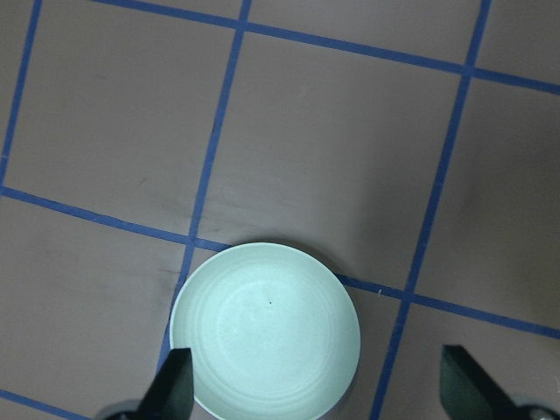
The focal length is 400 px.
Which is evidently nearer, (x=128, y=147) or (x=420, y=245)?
(x=420, y=245)

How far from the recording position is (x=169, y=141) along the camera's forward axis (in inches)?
17.75

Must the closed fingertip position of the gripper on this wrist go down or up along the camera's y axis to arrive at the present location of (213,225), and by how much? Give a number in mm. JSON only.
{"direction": "up", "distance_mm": 41}

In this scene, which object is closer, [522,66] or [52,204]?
[522,66]

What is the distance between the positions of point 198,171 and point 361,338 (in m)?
0.254

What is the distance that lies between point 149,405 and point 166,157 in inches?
14.54

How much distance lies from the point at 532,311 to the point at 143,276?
0.419 metres

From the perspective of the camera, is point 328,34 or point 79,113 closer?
point 328,34

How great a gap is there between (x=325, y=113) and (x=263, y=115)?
0.066 meters

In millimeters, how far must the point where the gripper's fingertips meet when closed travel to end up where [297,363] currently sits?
302

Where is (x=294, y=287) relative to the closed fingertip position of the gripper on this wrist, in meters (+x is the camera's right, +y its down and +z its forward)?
(0.000, 0.026, 0.277)

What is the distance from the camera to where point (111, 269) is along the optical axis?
46.3 cm

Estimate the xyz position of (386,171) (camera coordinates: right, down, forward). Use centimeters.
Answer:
(10.8, -4.0, 42.7)

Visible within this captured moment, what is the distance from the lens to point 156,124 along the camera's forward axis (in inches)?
17.80

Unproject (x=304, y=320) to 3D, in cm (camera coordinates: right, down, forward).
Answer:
(2.3, 12.1, 43.8)

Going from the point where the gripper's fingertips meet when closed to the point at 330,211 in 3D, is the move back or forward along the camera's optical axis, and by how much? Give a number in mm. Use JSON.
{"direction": "forward", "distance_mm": 274}

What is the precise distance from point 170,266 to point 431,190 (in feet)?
0.972

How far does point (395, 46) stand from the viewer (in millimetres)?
422

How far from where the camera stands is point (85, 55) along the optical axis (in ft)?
1.507

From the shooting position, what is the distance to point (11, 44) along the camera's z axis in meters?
0.470

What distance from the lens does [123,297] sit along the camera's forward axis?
0.463 meters

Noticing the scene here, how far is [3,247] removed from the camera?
478 millimetres

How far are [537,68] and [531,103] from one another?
0.117ft

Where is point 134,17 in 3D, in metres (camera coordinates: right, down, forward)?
(-0.167, -0.215, 0.452)

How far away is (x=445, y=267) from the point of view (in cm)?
42.3
